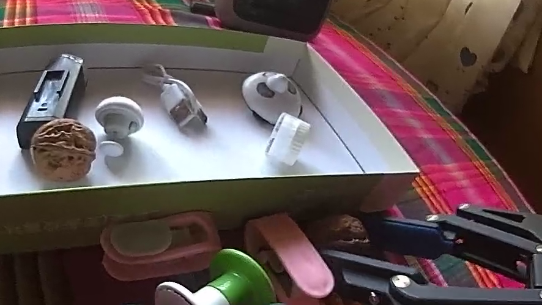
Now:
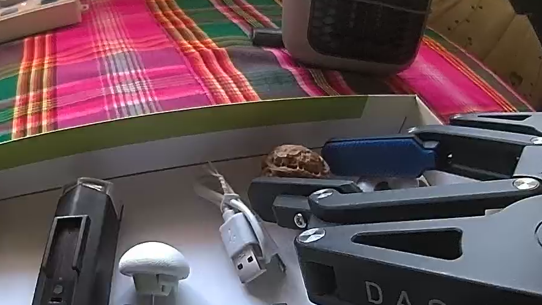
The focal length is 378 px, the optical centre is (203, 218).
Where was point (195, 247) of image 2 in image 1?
[136, 108]
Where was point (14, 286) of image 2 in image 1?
[2, 118]
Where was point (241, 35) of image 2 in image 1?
[182, 4]
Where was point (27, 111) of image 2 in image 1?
hidden
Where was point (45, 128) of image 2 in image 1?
hidden
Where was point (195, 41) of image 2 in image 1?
[146, 4]
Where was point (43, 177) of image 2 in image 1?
[31, 59]
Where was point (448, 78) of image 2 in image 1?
[350, 56]
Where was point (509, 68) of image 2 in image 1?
[426, 76]
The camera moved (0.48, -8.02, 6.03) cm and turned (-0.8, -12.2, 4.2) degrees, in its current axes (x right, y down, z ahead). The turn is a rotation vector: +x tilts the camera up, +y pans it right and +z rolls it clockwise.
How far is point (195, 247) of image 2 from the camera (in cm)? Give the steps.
In image 1: (136, 108)
Lens distortion: small
Corrected for the turn = (136, 108) rotated by (0.8, 12.2, -4.2) degrees = (209, 106)
Parallax in y = 106 - 247 = -141 px
Pixels from centre = 106 - 218 = -112 px
Depth = (focal length · move down - pixels from centre · move ahead) / parallax = (378 · (-8.02) - (-112) · 6.03) / (-141) = (-3031.56 - (-675.36)) / (-141) = -2356.2 / (-141) = 16.7 cm
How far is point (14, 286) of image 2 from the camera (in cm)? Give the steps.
In image 1: (2, 118)
Lens distortion: too large to triangulate
Depth ≈ 14.5 cm
